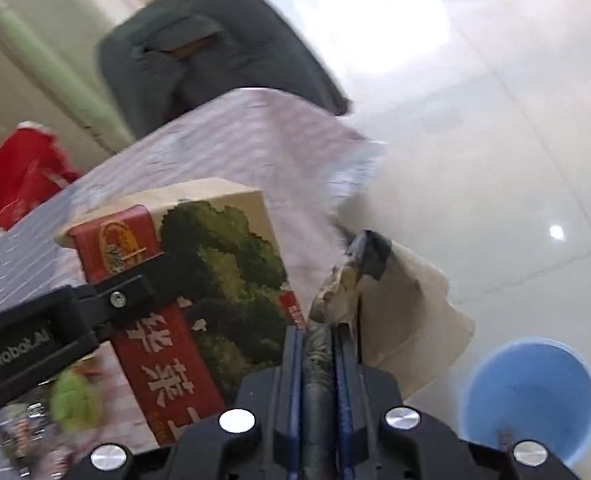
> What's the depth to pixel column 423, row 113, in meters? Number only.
1.337
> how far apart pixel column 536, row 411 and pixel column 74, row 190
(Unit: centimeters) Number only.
96.0
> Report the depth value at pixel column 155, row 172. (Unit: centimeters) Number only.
49.6
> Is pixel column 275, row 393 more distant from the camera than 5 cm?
Yes.
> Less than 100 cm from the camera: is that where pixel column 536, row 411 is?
Yes.
